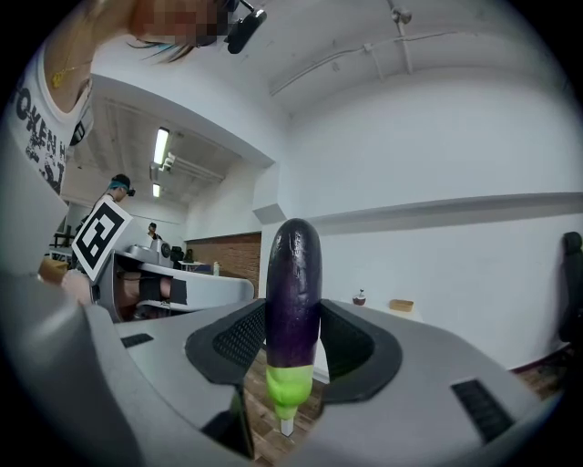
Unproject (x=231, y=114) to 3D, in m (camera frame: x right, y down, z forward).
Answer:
(-0.627, -1.213, 1.080)

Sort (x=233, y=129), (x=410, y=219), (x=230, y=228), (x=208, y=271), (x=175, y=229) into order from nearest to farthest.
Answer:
(x=410, y=219) < (x=233, y=129) < (x=230, y=228) < (x=208, y=271) < (x=175, y=229)

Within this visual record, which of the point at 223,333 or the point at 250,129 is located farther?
the point at 250,129

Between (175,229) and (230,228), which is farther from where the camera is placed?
(175,229)

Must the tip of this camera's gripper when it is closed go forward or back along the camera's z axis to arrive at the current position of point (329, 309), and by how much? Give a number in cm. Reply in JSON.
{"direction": "back", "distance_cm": 1.8}

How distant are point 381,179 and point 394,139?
0.426 m

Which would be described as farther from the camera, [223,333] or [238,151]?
[238,151]

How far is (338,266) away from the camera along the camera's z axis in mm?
1208

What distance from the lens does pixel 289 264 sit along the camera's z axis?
0.100m

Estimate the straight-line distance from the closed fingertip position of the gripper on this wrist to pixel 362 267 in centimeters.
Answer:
116.3

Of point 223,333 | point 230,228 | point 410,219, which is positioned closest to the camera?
point 223,333

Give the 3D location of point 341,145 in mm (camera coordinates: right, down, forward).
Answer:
(484, -878, 1205)

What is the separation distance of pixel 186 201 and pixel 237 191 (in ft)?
14.523

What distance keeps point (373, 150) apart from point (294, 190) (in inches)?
34.64

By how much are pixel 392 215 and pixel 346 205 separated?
393 millimetres

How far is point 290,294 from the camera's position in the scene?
0.096 m

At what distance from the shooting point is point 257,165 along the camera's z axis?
159.4 centimetres

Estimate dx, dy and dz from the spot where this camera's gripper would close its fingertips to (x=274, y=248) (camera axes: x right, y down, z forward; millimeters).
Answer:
(-8, -40, 2)

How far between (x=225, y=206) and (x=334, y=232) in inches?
95.15

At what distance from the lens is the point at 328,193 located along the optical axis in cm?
122.2

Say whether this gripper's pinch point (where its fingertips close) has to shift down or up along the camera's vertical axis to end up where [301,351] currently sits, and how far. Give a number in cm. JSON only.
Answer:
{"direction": "down", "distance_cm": 4.2}

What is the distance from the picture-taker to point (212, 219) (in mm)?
3111

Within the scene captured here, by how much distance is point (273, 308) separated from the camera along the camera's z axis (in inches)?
3.83

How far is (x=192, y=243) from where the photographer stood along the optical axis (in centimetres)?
464.6

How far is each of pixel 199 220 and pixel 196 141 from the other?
2439 mm

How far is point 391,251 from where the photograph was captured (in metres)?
0.951

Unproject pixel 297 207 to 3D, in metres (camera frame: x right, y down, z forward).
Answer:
(0.046, -0.264, 1.417)
